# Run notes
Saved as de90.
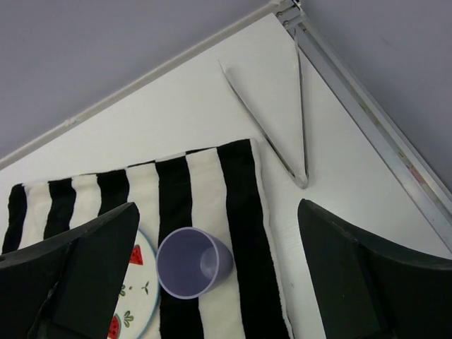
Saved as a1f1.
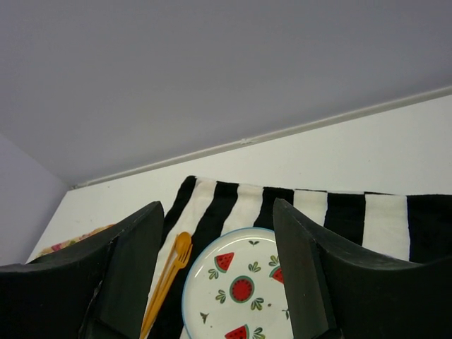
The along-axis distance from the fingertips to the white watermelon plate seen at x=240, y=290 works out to 53 millimeters.
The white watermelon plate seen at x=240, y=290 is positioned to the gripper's right.
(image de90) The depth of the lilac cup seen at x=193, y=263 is 392 millimeters.
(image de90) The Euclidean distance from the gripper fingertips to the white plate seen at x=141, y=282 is 338 millimeters.
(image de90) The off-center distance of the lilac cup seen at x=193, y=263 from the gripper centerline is 41 millimeters left.
